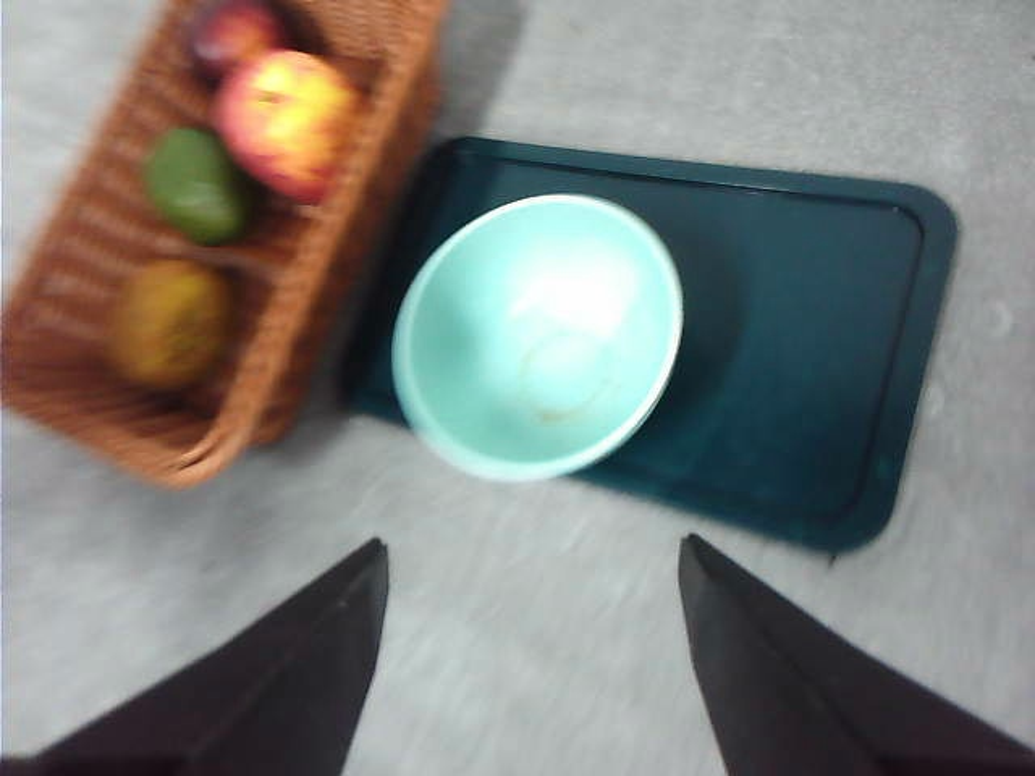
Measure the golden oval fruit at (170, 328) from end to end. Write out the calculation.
Actual span ≈ 6.6 cm
Endpoints: (167, 388), (175, 260)
Apparent span = √((175 − 167)² + (388 − 260)²) = 128 px
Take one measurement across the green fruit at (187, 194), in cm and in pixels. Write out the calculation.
Actual span ≈ 5.0 cm
Endpoints: (160, 215), (231, 162)
Apparent span = √((231 − 160)² + (215 − 162)²) = 89 px
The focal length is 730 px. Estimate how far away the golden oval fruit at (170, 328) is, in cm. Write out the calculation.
Distance from the camera = focal length × actual span ÷ apparent span = 730 × 6.6 ÷ 128 = 37.6 cm
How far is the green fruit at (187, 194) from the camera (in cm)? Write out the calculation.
Distance from the camera = focal length × actual span ÷ apparent span = 730 × 5.0 ÷ 89 = 41.0 cm
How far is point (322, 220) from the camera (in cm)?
34.3
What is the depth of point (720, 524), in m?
0.306
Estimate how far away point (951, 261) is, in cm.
30.3
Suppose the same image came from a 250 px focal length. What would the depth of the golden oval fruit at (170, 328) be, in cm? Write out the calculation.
Distance from the camera = focal length × actual span ÷ apparent span = 250 × 6.6 ÷ 128 = 12.9 cm
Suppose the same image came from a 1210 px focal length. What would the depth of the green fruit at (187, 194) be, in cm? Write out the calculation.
Distance from the camera = focal length × actual span ÷ apparent span = 1210 × 5.0 ÷ 89 = 68.0 cm
